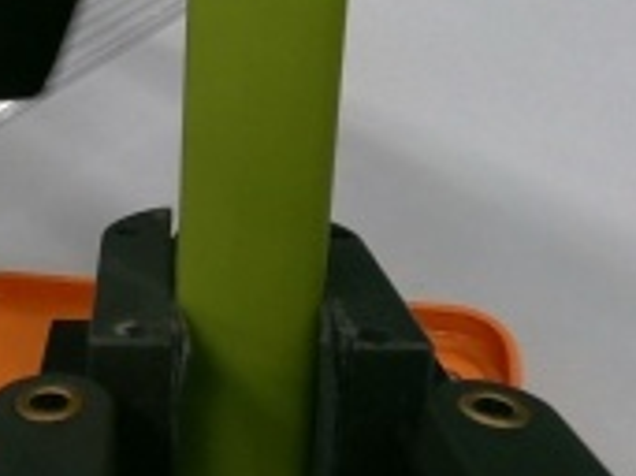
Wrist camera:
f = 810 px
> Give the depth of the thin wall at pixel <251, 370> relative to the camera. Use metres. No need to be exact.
around 0.08 m
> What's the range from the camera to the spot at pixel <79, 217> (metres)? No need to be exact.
around 0.25 m
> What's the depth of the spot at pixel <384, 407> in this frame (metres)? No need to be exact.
around 0.07 m
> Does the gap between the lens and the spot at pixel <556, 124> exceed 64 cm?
no
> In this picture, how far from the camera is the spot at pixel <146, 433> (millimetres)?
around 70 mm
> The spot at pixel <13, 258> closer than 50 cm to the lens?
yes
